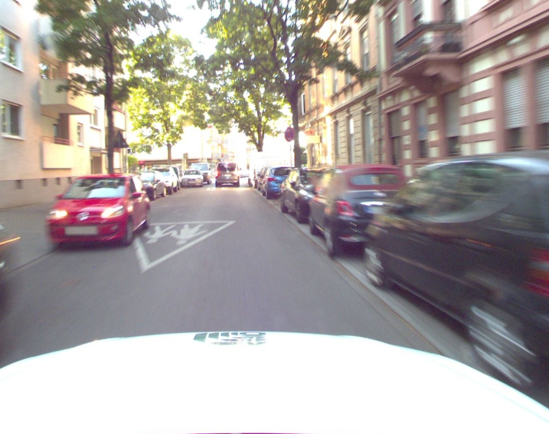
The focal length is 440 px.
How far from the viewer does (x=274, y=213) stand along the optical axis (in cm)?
1484

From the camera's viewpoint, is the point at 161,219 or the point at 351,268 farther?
the point at 161,219

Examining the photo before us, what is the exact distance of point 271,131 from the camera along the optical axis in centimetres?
3875

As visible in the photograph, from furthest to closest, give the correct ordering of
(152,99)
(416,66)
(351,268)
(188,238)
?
(152,99), (416,66), (188,238), (351,268)

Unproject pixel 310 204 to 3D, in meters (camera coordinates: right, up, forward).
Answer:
(0.72, 0.28, 9.66)

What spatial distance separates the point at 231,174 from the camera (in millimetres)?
33046

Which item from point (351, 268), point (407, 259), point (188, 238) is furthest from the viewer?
point (188, 238)

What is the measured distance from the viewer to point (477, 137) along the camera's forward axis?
12006 millimetres

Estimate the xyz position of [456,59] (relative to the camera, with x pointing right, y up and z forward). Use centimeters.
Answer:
(487, 424, 1224)

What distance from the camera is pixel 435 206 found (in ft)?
14.0

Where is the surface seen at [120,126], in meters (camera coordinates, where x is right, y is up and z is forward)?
(-11.03, 6.32, 30.11)

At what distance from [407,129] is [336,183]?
10.1 metres

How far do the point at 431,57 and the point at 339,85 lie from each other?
542 inches

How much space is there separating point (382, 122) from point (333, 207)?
12.5 m

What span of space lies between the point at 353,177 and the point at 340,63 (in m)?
8.93

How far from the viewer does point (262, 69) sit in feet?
57.5

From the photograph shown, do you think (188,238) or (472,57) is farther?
(472,57)

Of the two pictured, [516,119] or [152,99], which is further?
[152,99]

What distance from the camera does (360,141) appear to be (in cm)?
2213

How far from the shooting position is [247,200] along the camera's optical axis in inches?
815

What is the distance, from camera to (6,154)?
15446 mm

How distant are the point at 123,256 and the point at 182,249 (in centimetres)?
108

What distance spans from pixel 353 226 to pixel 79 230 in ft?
16.5
